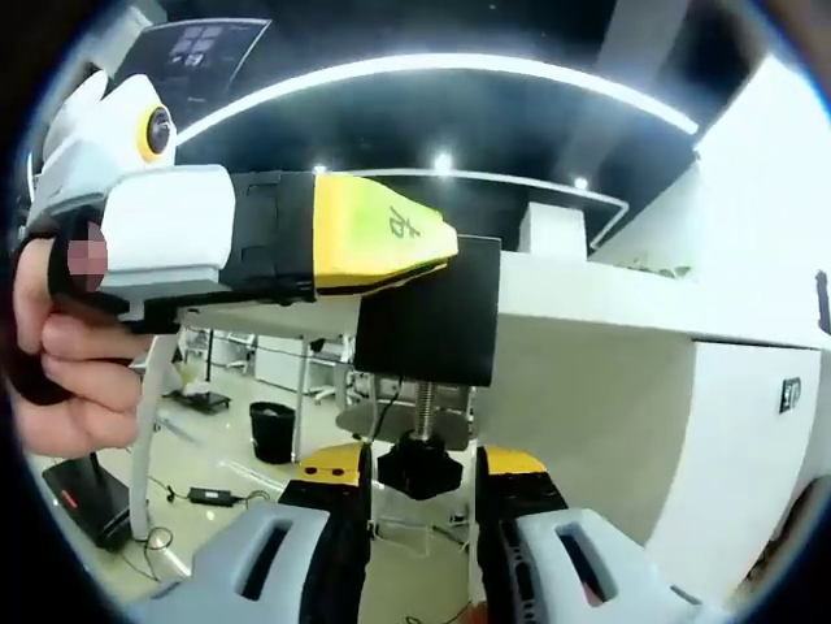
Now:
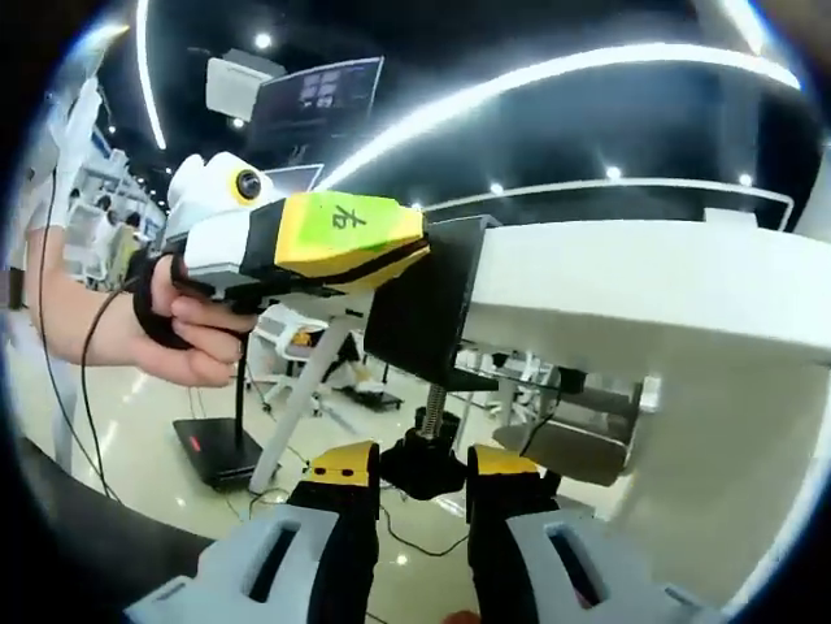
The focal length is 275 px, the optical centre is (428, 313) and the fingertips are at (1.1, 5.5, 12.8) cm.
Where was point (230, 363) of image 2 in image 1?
[129, 410]
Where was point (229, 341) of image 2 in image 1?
[124, 377]
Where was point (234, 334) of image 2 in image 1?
[127, 365]
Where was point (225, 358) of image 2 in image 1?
[123, 404]
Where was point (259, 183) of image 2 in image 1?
[168, 130]
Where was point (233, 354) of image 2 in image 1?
[132, 396]
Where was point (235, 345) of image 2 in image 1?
[134, 381]
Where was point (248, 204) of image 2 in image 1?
[154, 162]
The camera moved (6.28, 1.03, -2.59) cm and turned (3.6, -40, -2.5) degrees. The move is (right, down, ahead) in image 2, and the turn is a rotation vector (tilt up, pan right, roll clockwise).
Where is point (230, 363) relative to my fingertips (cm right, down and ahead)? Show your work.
In image 1: (129, 410)
Lens distortion: too large to triangulate
Depth ≈ 14.0 cm
Right of the camera ≈ -12.6 cm
Down from the camera ≈ 3.2 cm
From the fingertips = (right, down, depth) - fingertips = (-12.6, 3.2, 14.0) - (1.1, 5.5, 12.8) = (-13.7, -2.3, 1.2) cm
Between the fingers? no
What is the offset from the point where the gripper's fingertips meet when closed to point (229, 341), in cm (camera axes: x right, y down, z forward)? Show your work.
In image 1: (124, 377)
Lens distortion: too large to triangulate
Depth ≈ 13.6 cm
Right of the camera ≈ -12.3 cm
Down from the camera ≈ 1.7 cm
From the fingertips = (right, down, depth) - fingertips = (-12.3, 1.7, 13.6) - (1.1, 5.5, 12.8) = (-13.4, -3.8, 0.8) cm
Between the fingers? no
